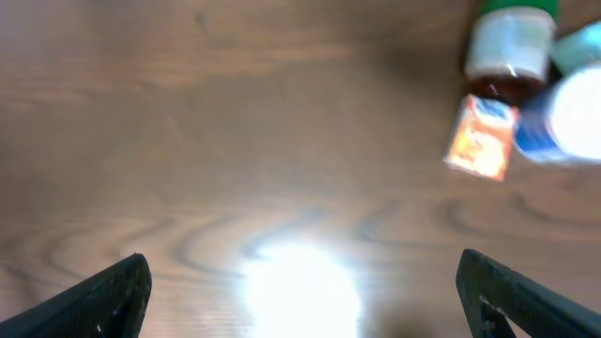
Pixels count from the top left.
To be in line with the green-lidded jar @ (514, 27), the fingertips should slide 19.6 cm right.
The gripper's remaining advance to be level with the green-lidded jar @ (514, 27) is 23.4 cm.
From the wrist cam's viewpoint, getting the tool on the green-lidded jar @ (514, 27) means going up.
